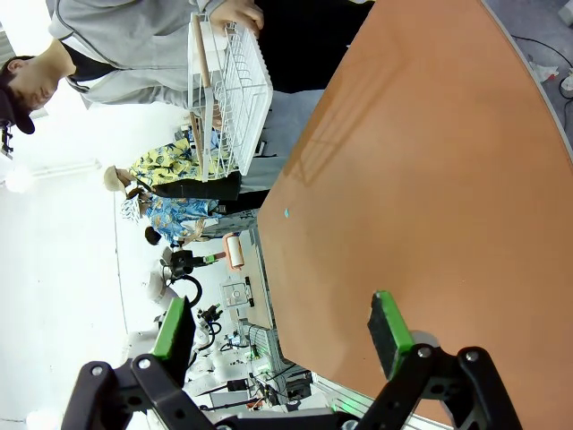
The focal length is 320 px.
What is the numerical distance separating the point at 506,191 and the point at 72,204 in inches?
175.90

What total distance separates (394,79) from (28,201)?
4636 millimetres

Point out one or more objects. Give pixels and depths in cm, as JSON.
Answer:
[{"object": "table", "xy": [430, 179], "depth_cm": 37.4}, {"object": "teal scrap", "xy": [286, 214], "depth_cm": 97.7}]

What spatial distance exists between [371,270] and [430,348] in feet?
1.50

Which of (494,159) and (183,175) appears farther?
(183,175)

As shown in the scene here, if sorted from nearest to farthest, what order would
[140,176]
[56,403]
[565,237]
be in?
1. [565,237]
2. [140,176]
3. [56,403]

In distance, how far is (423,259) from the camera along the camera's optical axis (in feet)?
1.32

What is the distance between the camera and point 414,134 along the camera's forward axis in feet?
1.27

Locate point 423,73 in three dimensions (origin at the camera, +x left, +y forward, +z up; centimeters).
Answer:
(-17.0, 34.9, 18.4)

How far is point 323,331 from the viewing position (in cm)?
78.0

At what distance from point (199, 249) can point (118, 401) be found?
425.0 cm

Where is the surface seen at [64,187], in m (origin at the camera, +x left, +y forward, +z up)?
(2.957, 3.574, 0.446)

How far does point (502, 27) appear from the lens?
228mm

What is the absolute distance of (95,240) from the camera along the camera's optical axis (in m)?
3.56

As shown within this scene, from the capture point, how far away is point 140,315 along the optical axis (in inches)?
138.03

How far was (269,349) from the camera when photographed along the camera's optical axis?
206.3 centimetres

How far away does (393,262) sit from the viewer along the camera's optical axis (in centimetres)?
47.1
